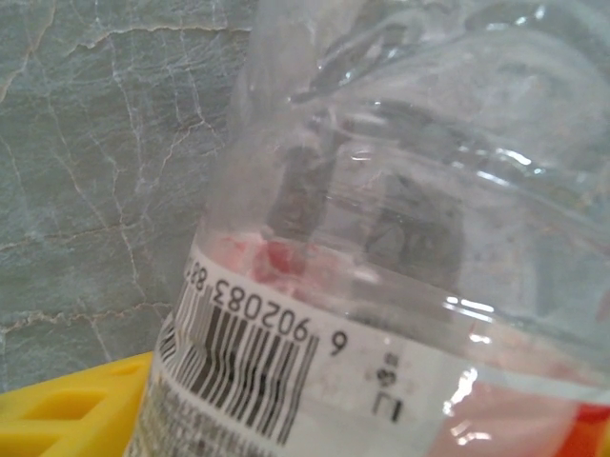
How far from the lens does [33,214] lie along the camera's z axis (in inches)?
4.13

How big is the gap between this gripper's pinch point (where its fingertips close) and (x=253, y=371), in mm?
42

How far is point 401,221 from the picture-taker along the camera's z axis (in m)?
0.10

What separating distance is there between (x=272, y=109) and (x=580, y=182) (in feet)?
0.27

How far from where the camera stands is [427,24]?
0.10m

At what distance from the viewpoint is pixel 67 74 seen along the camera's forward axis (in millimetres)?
105

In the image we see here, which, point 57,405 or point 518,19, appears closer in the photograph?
point 57,405

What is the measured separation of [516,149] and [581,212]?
2.3 cm

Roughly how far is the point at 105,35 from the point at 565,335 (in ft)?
0.49

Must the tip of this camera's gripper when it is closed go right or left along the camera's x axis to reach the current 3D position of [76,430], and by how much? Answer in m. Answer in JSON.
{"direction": "left", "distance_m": 0.035}

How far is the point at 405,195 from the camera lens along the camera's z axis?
98 millimetres

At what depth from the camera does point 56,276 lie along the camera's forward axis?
10.4 centimetres

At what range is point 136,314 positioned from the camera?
0.336 feet

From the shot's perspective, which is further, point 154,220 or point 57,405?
point 154,220

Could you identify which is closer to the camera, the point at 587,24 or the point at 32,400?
the point at 32,400

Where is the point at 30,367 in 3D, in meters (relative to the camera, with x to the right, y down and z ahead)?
(-0.075, 0.039, 0.104)

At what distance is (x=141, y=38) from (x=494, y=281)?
0.382 ft

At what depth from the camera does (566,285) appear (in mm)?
96

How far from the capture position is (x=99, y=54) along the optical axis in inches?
4.12

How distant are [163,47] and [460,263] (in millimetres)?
100

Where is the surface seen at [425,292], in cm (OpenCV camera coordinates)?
(3.3, 1.7, 9.8)

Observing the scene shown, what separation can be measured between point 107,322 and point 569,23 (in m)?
0.15

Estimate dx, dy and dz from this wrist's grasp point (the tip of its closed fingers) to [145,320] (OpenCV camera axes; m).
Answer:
(-0.044, -0.010, 0.009)

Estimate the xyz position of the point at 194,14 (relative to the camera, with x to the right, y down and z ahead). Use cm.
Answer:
(-2.9, -6.0, 10.3)
